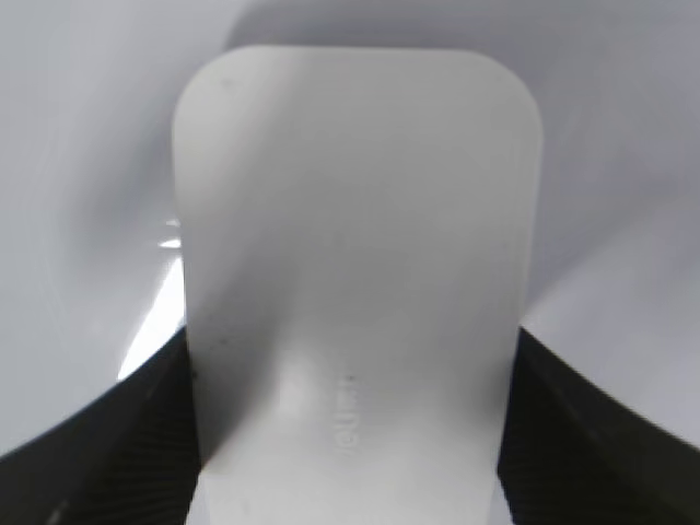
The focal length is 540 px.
If I'm looking through this camera, how far away is the spot at 83,162 (millimeters)?
Answer:
128 millimetres
For this image, determine the depth of the eraser at 357,252. Give it in millimeters.
Answer:
98 millimetres
Of the two, the spot at 630,256 and the spot at 224,238, which one is farther back?
Answer:
the spot at 630,256
Estimate the distance from the camera to the spot at 420,187. Give it in millimeters.
Answer:
95 millimetres
